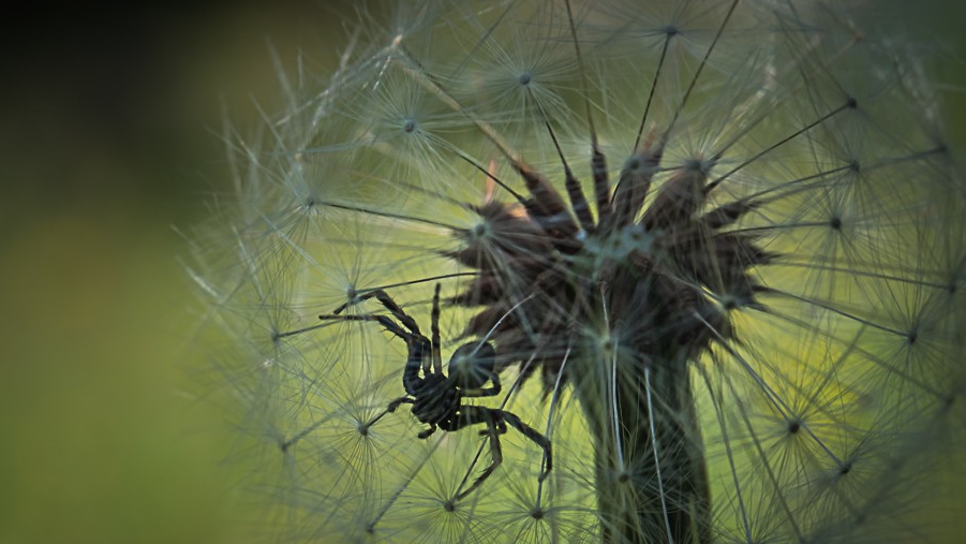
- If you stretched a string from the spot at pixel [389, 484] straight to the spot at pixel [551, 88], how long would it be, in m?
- 0.026 m.
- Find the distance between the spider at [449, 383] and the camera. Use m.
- 0.078 m.
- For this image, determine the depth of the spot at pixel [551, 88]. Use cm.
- 8.3 cm.
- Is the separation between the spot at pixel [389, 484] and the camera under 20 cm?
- Yes.
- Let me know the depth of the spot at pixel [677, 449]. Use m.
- 0.078 m.
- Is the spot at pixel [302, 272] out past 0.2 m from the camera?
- No.
